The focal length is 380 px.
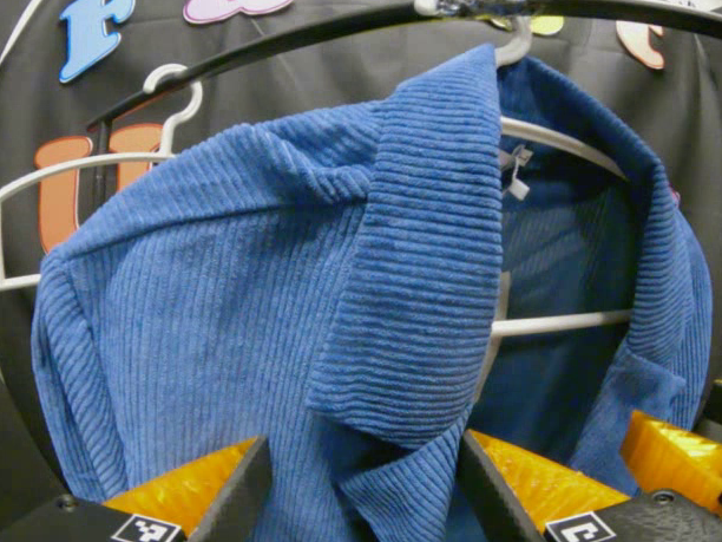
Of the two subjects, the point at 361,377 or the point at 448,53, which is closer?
the point at 361,377

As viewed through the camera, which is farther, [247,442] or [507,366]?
[507,366]

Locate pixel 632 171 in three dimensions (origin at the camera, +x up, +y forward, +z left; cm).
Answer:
(4.7, 12.0, -11.1)

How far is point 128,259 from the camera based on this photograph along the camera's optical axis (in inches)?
4.25

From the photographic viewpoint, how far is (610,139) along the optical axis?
0.12 m

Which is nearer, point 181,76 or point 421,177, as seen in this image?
point 421,177

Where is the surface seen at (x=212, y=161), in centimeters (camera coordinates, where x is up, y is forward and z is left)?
(4.0, 11.1, 4.8)

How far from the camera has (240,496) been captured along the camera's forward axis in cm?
9.1

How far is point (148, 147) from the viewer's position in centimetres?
50.3

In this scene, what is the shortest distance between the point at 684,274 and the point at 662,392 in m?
0.06

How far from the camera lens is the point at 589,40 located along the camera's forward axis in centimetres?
50.9

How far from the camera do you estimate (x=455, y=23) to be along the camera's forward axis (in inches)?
19.68

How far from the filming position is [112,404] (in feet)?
0.35

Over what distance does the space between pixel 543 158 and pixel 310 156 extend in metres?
0.10

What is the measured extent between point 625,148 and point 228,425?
19.3 cm

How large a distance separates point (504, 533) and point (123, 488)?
137 mm

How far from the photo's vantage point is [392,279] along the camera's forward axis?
0.10 m

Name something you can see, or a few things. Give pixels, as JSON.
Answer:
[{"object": "black rail", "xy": [677, 17]}]
